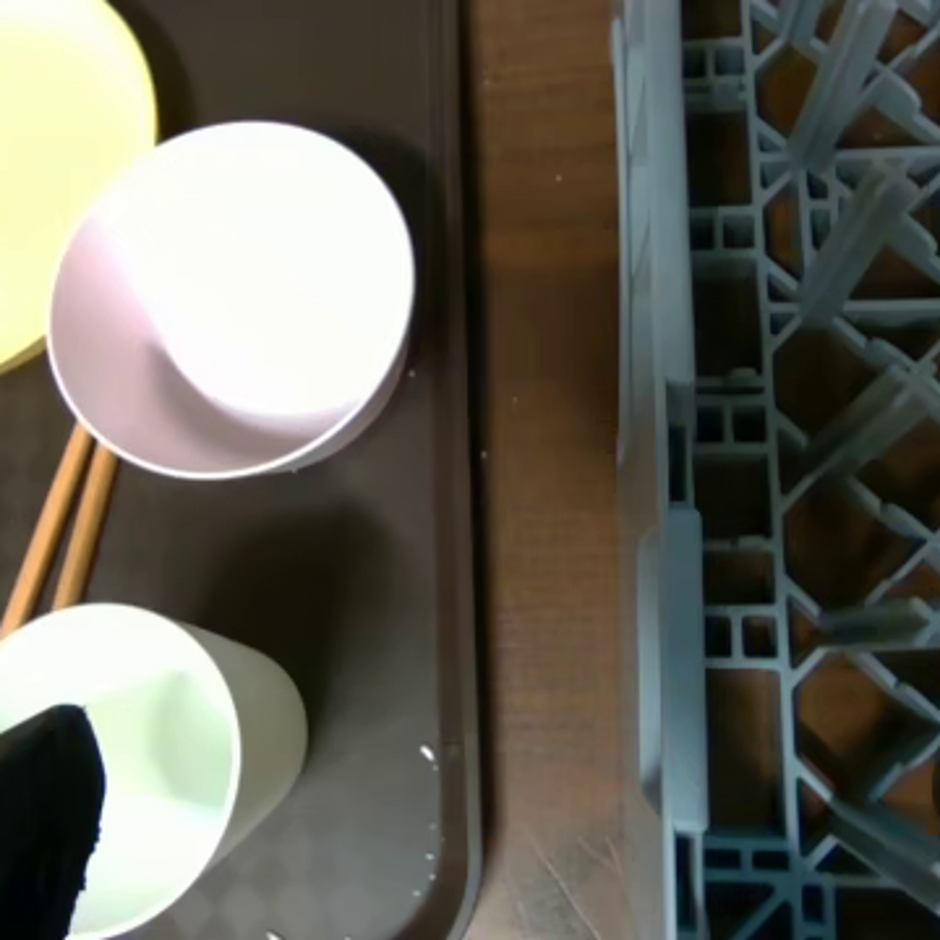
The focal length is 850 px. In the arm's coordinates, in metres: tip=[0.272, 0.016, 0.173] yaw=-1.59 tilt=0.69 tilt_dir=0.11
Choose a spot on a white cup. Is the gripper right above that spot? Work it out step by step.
White cup: pixel (100, 669)
Spot straight below the gripper: (565, 722)
Gap right in the picture ≈ -0.115 m
Gap up in the picture ≈ 0.014 m
Picture right, in the arm's axes = (cos(yaw), sin(yaw)) = (cos(-1.59), sin(-1.59)) = (-0.019, -1.000)
Picture up, in the arm's axes = (-sin(yaw), cos(yaw)) = (1.000, -0.019)
Move = gap right × picture right + gap up × picture up = -0.115 × (-0.019, -1.000) + 0.014 × (1.000, -0.019) = (0.016, 0.115) m
Target = tip + move = (0.272, 0.016) + (0.016, 0.115) = (0.288, 0.131) m
Distance to move = √(0.016² + 0.115²) = 0.116 m
Lined up (within 0.02 m)? 0.116 ≥ 0.02, so no
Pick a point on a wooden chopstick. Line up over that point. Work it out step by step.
Wooden chopstick: pixel (71, 505)
Spot straight below the gripper: (565, 722)
Gap right in the picture ≈ -0.170 m
Gap up in the picture ≈ 0.072 m
Picture right, in the arm's axes = (cos(yaw), sin(yaw)) = (cos(-1.59), sin(-1.59)) = (-0.019, -1.000)
Picture up, in the arm's axes = (-sin(yaw), cos(yaw)) = (1.000, -0.019)
Move = gap right × picture right + gap up × picture up = -0.170 × (-0.019, -1.000) + 0.072 × (1.000, -0.019) = (0.075, 0.169) m
Target = tip + move = (0.272, 0.016) + (0.075, 0.169) = (0.347, 0.185) m
Distance to move = √(0.075² + 0.169²) = 0.185 m
Lined up before moving (within 0.02 m)? 0.185 ≥ 0.02, so no
